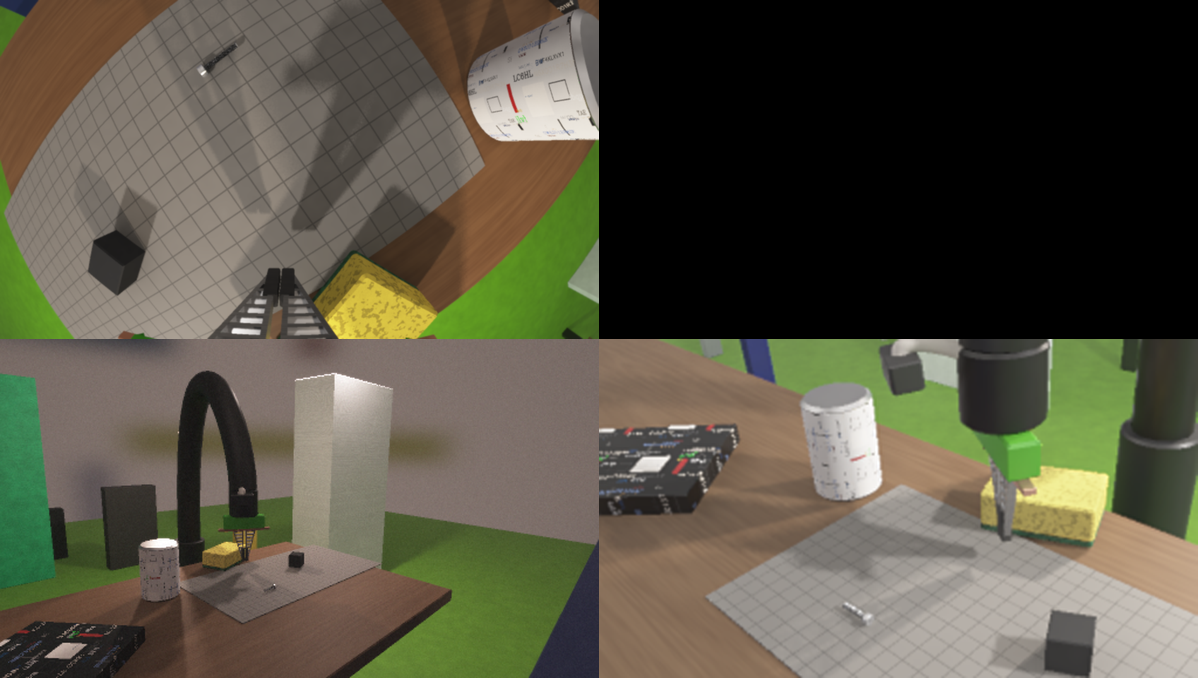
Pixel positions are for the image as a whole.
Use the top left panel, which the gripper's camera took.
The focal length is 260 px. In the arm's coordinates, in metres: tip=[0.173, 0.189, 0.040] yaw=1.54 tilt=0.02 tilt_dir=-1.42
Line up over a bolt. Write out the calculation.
Bolt: pixel (214, 61)
Spot straight below the gripper: (283, 260)
Error right in the picture ≈ -0.043 m
Error up in the picture ≈ 0.139 m
Picture right, in the arm's axes = (cos(yaw), sin(yaw)) = (cos(1.54), sin(1.54)) = (0.031, 1.000)
Picture up, in the arm's axes = (-sin(yaw), cos(yaw)) = (-1.000, 0.031)
Move = error right × picture right + error up × picture up = -0.043 × (0.031, 1.000) + 0.139 × (-1.000, 0.031) = (-0.140, -0.039) m
Target = tip + move = (0.173, 0.189) + (-0.140, -0.039) = (0.033, 0.150) m
Length of the move = √((-0.140)² + (-0.039)²) = 0.145 m
Already lined up (within 0.02 m)? 0.145 ≥ 0.02, so no
